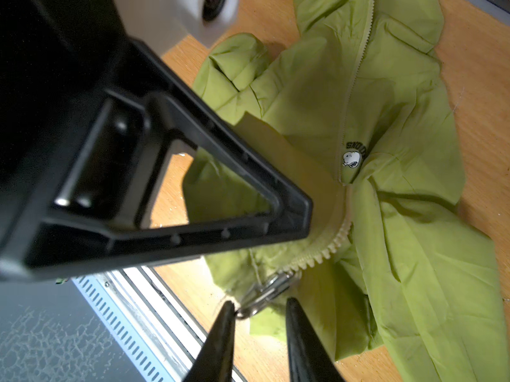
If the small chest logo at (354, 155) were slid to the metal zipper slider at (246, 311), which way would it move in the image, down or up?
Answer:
down
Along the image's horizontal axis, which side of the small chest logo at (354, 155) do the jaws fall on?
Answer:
left
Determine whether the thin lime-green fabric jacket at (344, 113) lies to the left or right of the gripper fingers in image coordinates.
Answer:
right
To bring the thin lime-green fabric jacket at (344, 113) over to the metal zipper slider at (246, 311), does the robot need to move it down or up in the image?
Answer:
down
